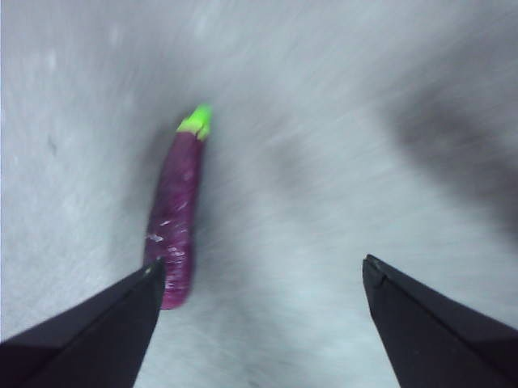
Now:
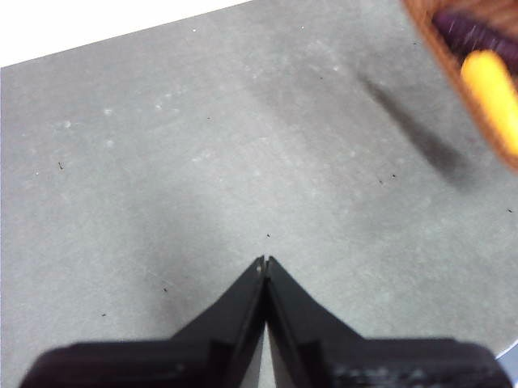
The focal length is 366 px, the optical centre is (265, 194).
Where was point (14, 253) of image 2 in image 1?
[12, 307]
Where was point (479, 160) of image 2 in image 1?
out of view
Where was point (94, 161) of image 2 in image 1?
[112, 137]
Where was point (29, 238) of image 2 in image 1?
[31, 281]
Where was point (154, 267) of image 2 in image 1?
[230, 340]
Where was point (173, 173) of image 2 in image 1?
[243, 165]
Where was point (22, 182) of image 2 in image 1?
[3, 176]
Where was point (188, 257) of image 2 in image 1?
[279, 324]
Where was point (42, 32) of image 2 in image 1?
out of view
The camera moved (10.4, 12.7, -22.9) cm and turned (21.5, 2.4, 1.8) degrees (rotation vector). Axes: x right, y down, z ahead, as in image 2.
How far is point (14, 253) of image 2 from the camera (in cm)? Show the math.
Match in image 1: (12, 307)
Lens distortion: small
Without the rotation = (12, 307) rotated by (-21.5, -2.4, -1.8) degrees = (-68, 507)
Disparity in y = 507 - 253 = 254 px
Pixels from centre = 507 - 194 = 313 px
Depth = (focal length * move down - pixels from centre * move ahead) / disparity = (366 * 12.7 - 313 * (-22.9)) / 254 = (4648.2 - (-7167.7)) / 254 = 11815.9 / 254 = 46.5 cm
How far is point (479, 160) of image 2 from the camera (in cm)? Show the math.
Match in image 1: out of view, so can't triangulate
Depth ≈ 56.7 cm
